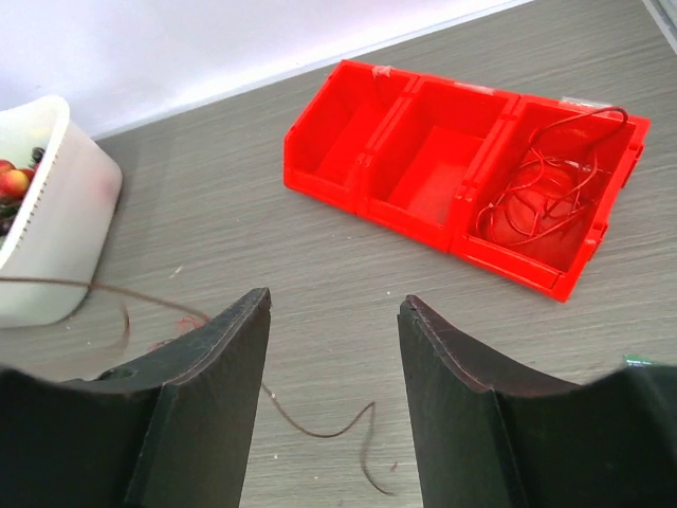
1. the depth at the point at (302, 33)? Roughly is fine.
Approx. 66 centimetres
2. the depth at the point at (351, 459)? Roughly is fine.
Approx. 40 centimetres
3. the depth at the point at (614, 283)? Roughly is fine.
Approx. 40 centimetres
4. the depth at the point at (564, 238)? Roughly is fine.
Approx. 43 centimetres
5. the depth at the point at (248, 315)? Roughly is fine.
Approx. 12 centimetres
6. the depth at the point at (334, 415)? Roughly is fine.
Approx. 43 centimetres
